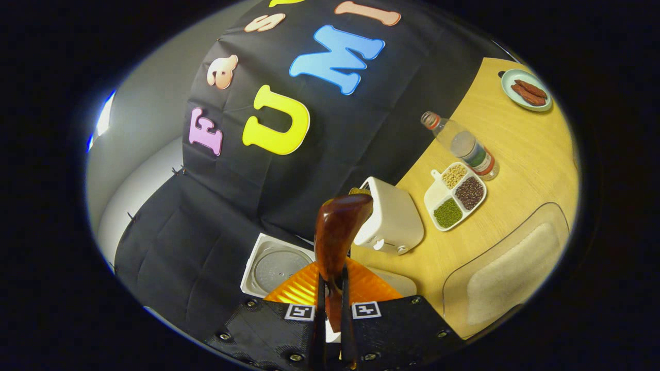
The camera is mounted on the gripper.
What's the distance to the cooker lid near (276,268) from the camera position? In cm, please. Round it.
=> 40 cm
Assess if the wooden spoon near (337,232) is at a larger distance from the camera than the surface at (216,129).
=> no
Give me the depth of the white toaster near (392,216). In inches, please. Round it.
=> 14 in
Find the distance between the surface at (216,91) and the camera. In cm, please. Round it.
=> 54 cm
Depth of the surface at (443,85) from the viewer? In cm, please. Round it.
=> 38 cm
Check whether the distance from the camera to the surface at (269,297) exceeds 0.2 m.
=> no
